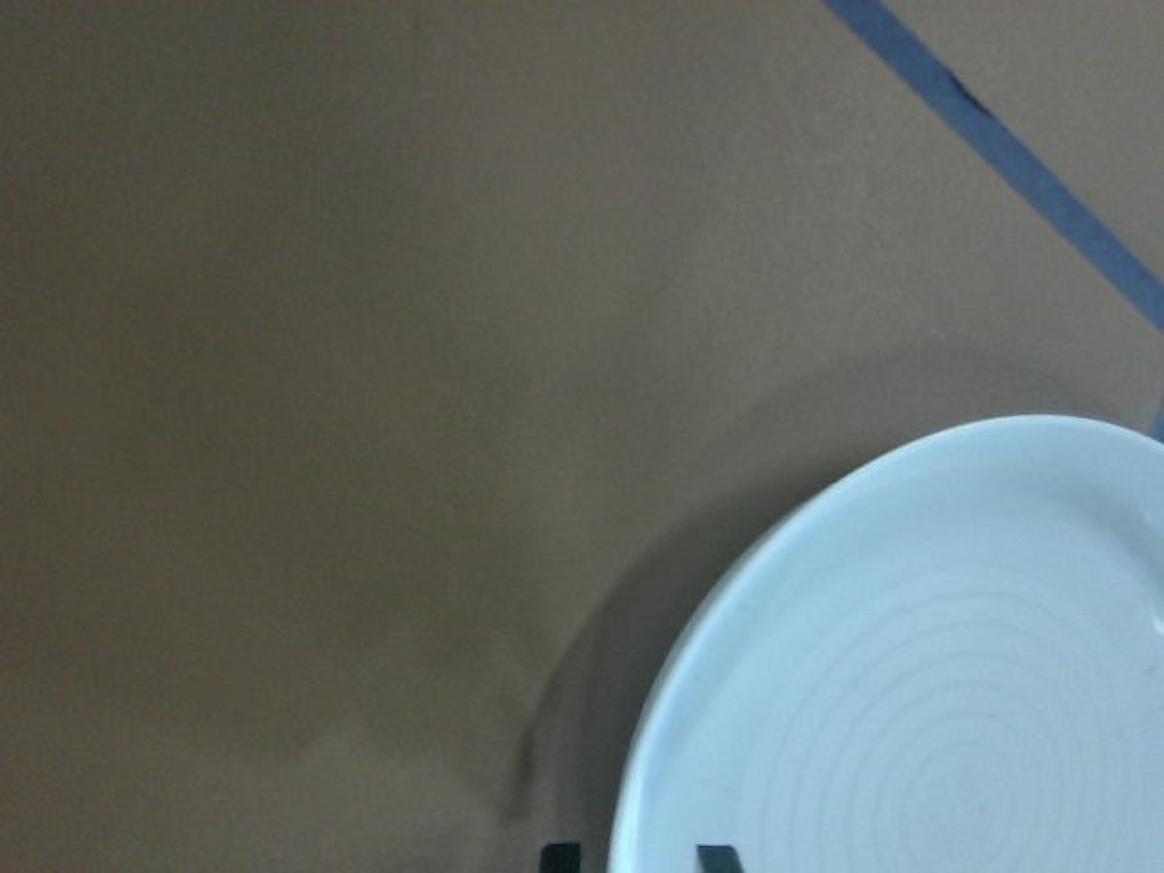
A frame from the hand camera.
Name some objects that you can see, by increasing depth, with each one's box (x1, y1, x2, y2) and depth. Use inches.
blue tape: [824, 0, 1164, 331]; 7.4 in
white plate: [609, 416, 1164, 873]; 7.6 in

